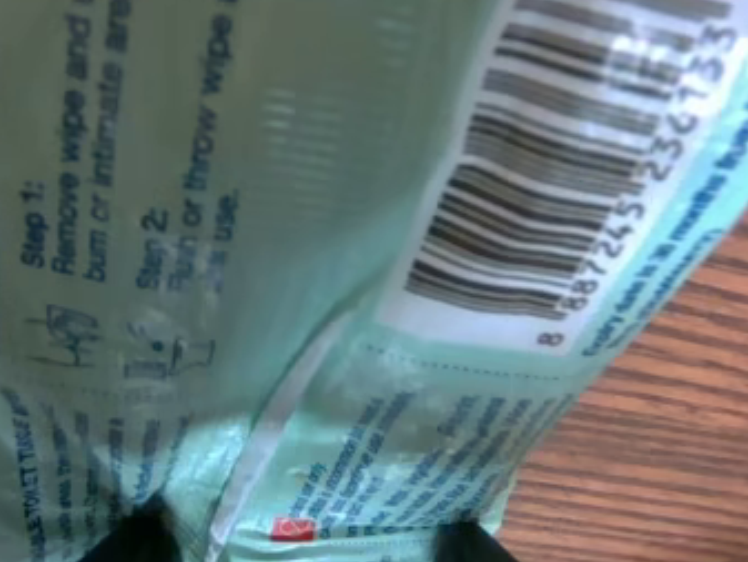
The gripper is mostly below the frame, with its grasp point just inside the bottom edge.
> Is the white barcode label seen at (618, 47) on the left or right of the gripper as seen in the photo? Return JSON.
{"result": "right"}
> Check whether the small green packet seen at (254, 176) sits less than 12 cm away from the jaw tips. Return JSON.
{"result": true}
